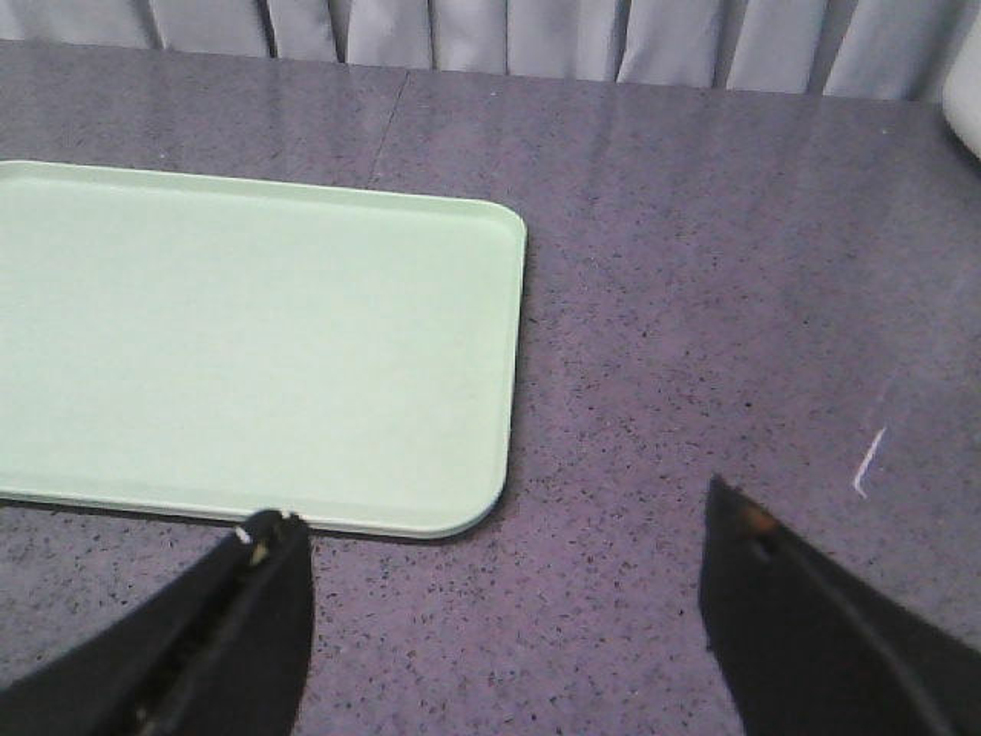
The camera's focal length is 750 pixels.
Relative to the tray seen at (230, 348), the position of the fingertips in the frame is lower.
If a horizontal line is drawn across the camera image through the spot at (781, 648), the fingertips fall above it.
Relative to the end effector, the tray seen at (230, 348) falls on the left.
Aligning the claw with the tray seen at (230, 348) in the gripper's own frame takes 14.0 centimeters to the left and 6.9 centimeters down.
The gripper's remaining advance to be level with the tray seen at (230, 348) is 27.7 centimeters.
